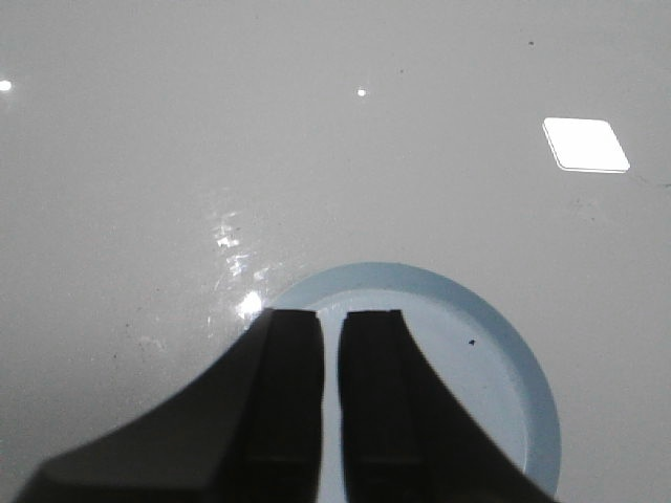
Guess how far the plate located at (493, 367) is from the lens.
325 mm

What's the camera-distance offset of point (56, 85) beyond point (446, 228)?
65 mm

Point (71, 59) — depth?
483 mm

